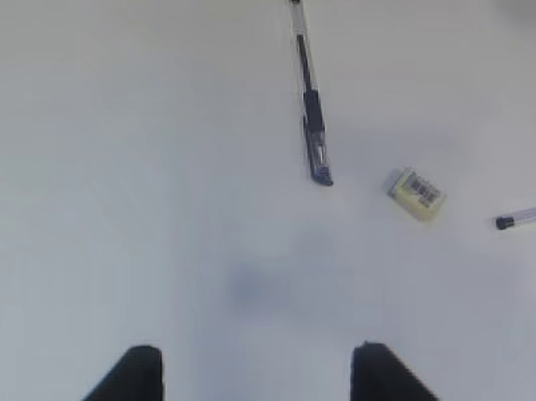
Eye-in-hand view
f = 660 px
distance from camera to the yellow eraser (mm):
429
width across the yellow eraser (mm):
22
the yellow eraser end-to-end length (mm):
33
